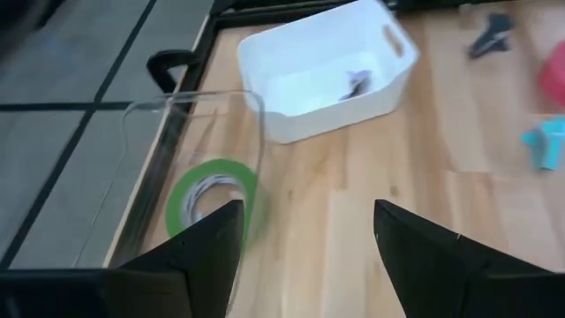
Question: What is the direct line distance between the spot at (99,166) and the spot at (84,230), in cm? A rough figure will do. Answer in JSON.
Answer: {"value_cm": 36}

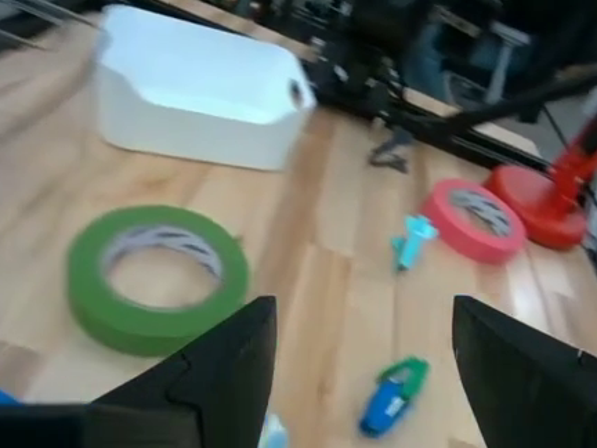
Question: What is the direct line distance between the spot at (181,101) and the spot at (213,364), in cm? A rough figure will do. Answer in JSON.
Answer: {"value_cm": 48}

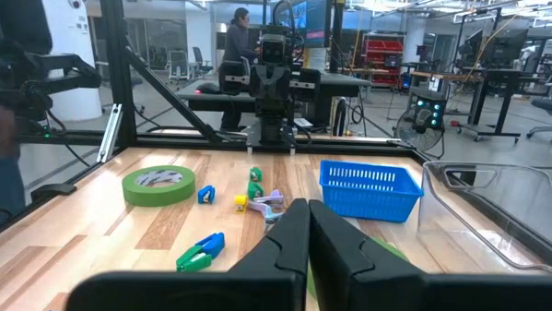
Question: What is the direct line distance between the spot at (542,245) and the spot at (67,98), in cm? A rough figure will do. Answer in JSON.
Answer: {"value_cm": 416}

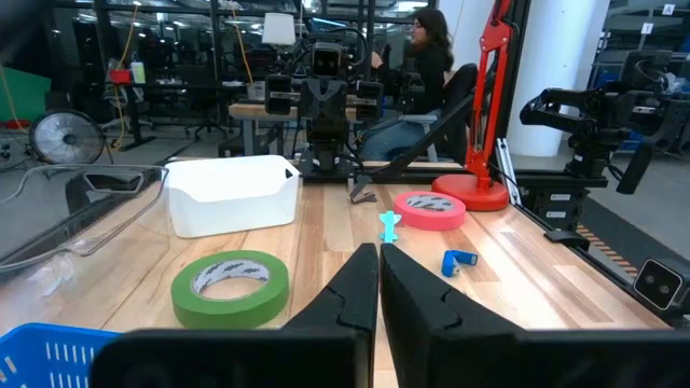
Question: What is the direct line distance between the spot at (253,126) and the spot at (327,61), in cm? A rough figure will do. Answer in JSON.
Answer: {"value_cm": 156}

